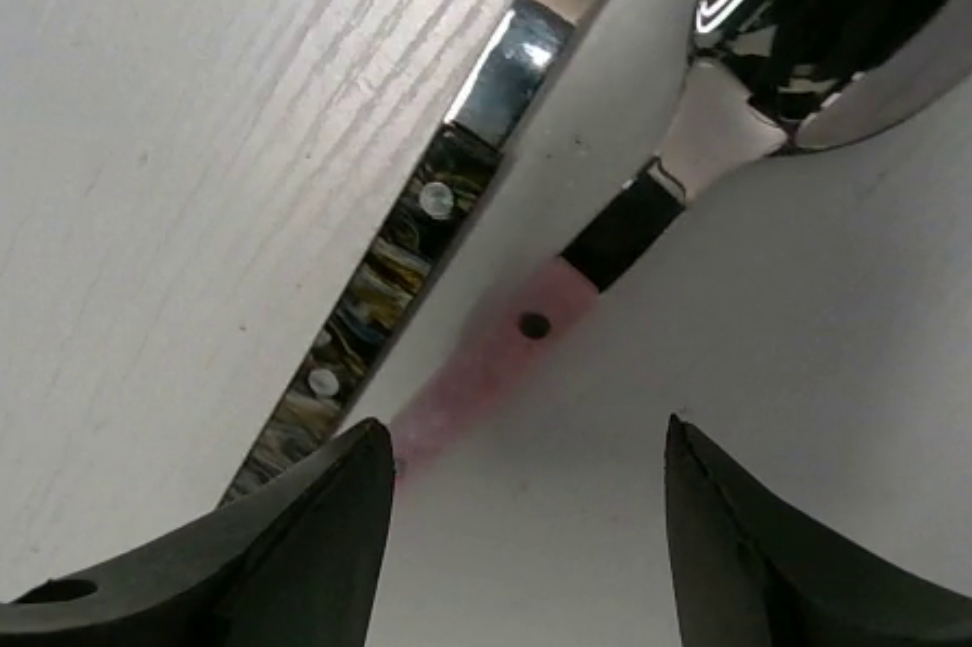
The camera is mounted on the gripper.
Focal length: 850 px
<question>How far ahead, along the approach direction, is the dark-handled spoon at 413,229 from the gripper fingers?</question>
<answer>~3 centimeters.</answer>
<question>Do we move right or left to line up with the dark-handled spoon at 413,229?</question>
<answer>Left.</answer>
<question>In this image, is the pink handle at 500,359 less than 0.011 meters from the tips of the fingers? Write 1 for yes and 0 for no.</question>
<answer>0</answer>
